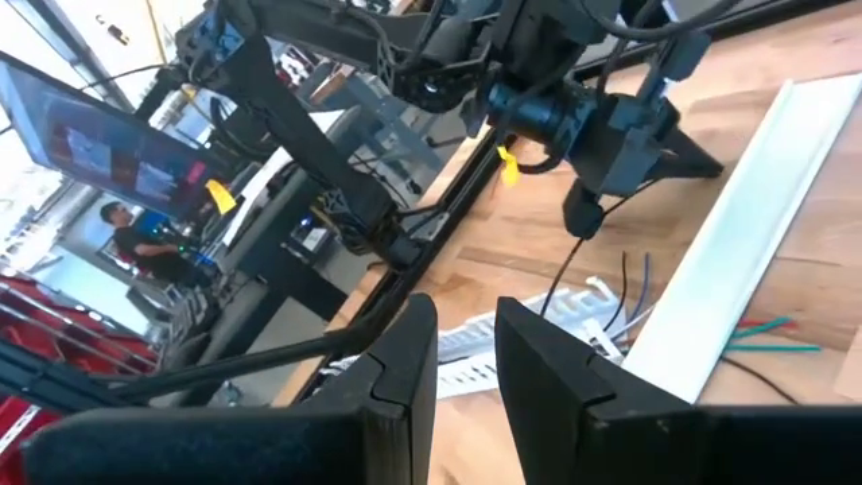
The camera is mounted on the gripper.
<question>When swapping the flat strip at pixel (736,249) and the slotted strip at pixel (468,373), which object travels toward the left of the frame: the flat strip at pixel (736,249) or the slotted strip at pixel (468,373)?</question>
<answer>The flat strip.</answer>
<question>Suppose the slotted strip at pixel (468,373) got nudged directly toward the flat strip at pixel (736,249). Would it move to the left or right in the image?</question>
<answer>Right.</answer>
